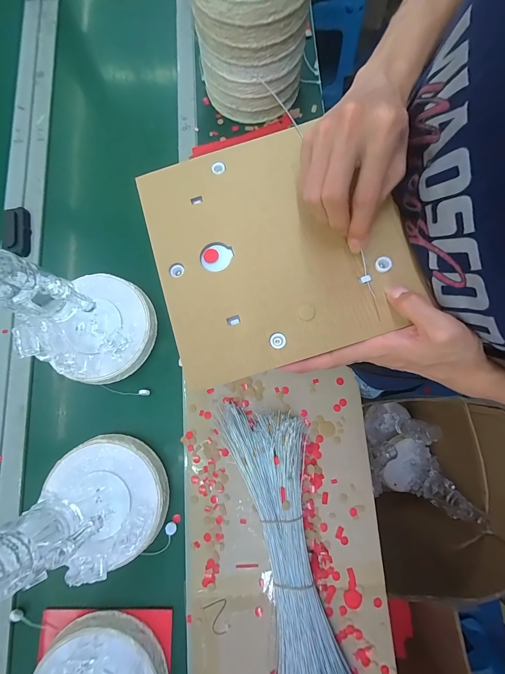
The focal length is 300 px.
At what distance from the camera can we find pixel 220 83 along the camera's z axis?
2.022 ft

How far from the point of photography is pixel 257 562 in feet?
1.69

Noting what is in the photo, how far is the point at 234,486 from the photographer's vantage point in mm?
538

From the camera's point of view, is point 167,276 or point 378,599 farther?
point 378,599

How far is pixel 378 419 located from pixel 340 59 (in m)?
1.49

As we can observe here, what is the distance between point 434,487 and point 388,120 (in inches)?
48.19

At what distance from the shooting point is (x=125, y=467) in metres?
0.52

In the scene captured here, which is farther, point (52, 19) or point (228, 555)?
point (52, 19)

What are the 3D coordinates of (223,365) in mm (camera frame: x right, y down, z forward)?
(-23, 23, 241)

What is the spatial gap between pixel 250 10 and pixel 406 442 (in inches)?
49.24

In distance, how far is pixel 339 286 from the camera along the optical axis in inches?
9.83

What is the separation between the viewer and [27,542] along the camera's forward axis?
0.34 m

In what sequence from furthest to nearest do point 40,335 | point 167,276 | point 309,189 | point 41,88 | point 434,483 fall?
point 434,483
point 41,88
point 40,335
point 167,276
point 309,189

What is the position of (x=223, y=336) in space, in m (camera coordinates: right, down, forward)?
(-0.024, -0.001, 0.247)

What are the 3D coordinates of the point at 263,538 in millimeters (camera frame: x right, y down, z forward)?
(19, 354, 521)

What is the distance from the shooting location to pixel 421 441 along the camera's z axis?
1027mm

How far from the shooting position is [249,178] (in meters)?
0.28

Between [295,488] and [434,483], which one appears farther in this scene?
[434,483]

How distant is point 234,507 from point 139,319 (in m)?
0.39

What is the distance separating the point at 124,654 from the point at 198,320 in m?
0.56

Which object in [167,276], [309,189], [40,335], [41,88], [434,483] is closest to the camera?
[309,189]

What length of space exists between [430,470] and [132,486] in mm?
1016

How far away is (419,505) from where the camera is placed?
1037 mm
